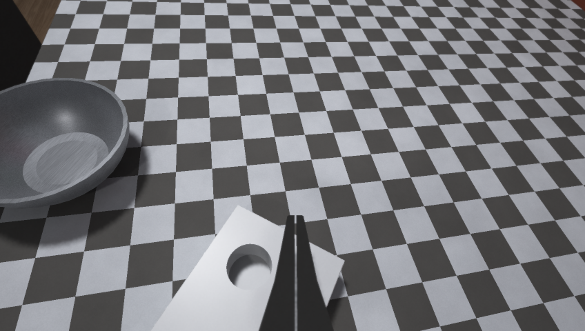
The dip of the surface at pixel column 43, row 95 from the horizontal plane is 70°.
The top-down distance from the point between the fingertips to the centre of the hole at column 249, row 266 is 0.03 m.
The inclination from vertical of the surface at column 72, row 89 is 14°.
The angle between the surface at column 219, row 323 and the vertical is 90°.
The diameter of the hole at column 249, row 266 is 0.03 m.
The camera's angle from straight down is 34°.
